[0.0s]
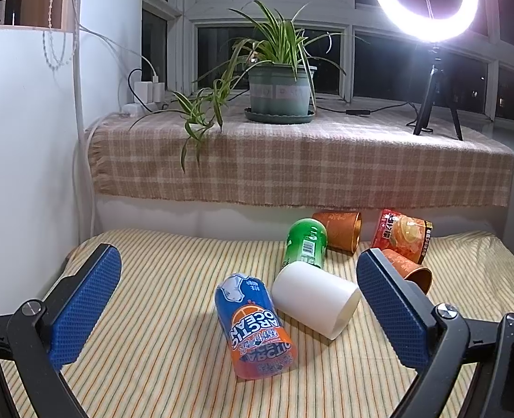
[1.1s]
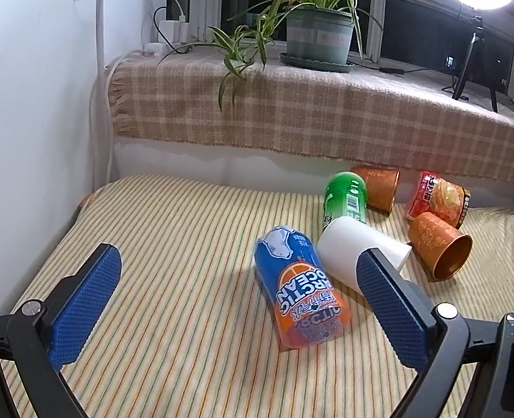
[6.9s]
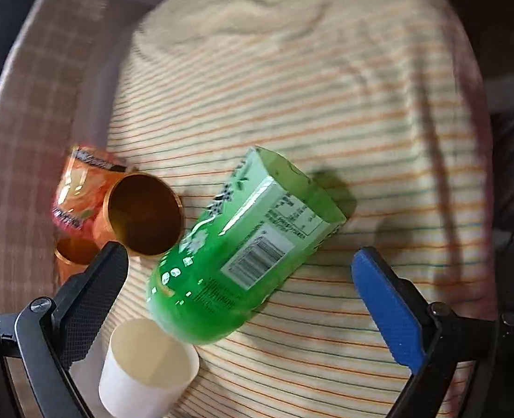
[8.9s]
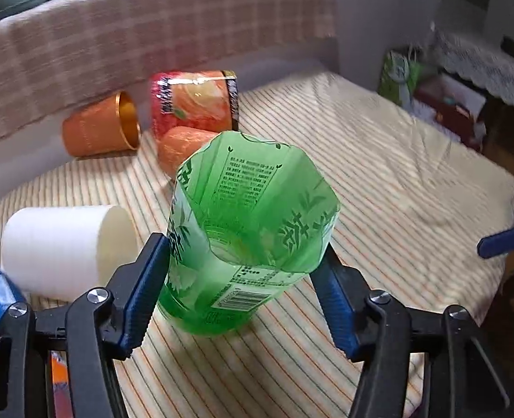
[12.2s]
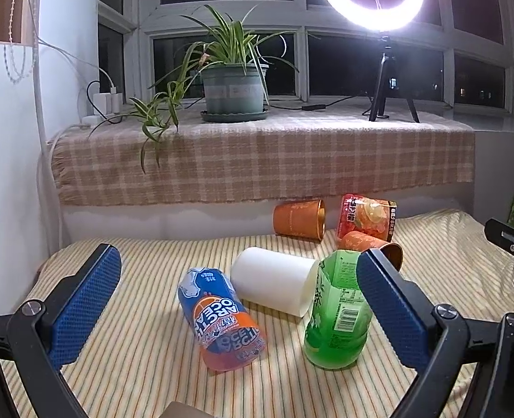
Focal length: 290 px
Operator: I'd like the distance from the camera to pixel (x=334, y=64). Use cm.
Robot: 113.7 cm
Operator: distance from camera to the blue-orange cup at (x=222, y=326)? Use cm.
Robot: 25.0 cm
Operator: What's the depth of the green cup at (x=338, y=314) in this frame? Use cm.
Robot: 22.9 cm
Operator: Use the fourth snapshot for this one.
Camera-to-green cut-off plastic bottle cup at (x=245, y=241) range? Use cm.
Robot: 15.3 cm
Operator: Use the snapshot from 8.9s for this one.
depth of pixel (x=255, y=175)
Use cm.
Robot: 13.0 cm
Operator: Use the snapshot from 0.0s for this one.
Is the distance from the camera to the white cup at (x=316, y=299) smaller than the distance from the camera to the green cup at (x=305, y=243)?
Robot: yes
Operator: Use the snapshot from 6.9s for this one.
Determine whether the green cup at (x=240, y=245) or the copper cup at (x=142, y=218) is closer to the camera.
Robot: the green cup
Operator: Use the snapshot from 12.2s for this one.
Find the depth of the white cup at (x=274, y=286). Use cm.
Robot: 31.9 cm
